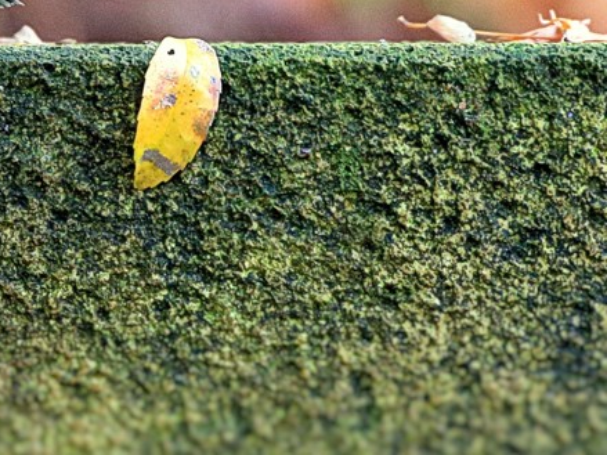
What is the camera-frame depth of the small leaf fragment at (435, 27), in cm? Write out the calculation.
Edge pixels: (398, 17), (475, 43)
Real size across the view ≈ 2.0 cm
Apparent size = sqrt((475 - 398)^2 + (43 - 17)^2) = 81 px
Focal length ≈ 23520 px
Distance from the camera = focal length * real size / apparent size = 23520 * 2.0 / 81 = 580.7 cm
